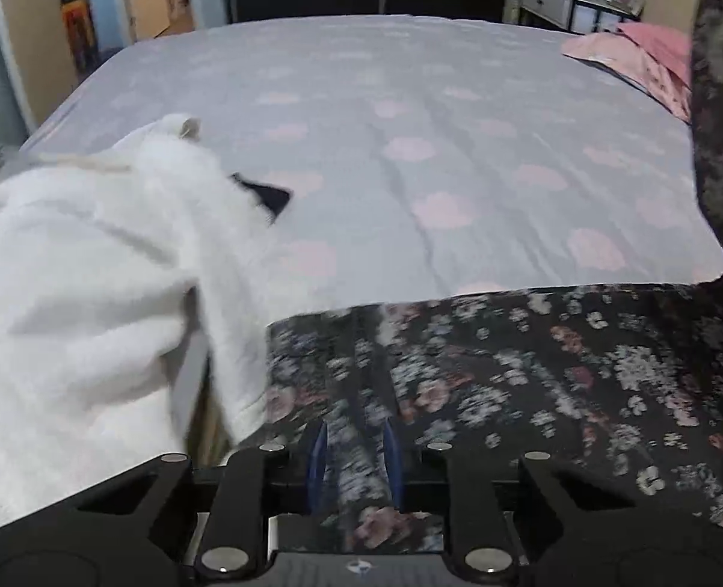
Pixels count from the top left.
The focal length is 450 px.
depth from camera for the surface at (670, 97)
Approximately 83.2 centimetres.
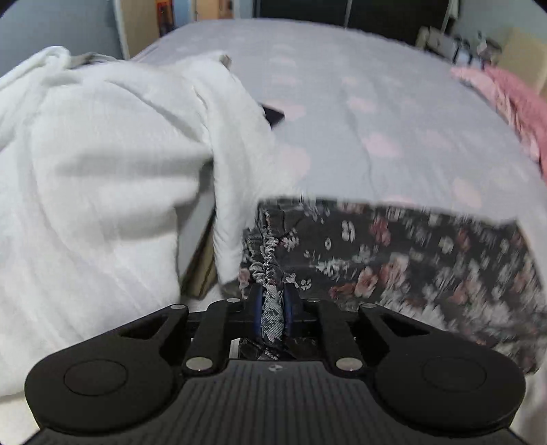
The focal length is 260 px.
depth from camera for the surface at (182, 87)
Approximately 20.5 centimetres.
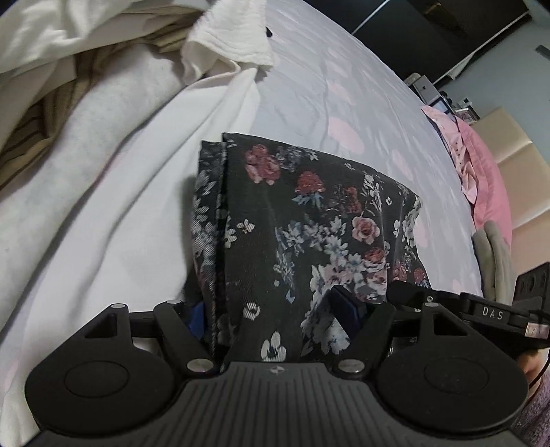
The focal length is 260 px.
depth from camera for the surface at (217, 46)
Approximately 16.3 centimetres.
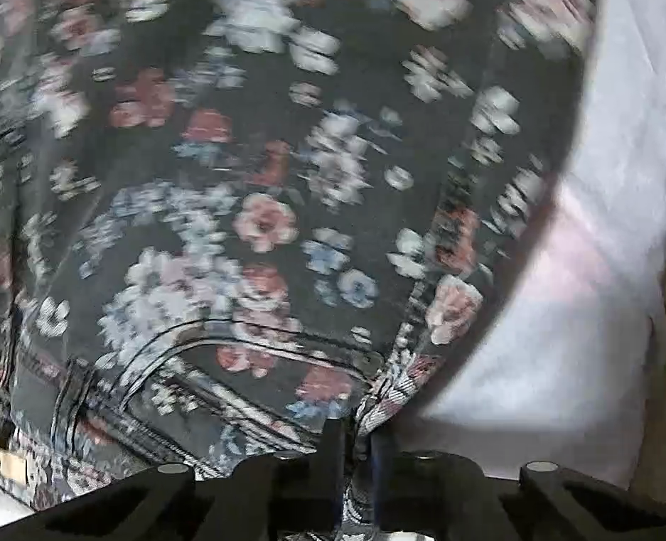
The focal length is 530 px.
depth from camera for the surface at (517, 193)
Approximately 14.1 centimetres.
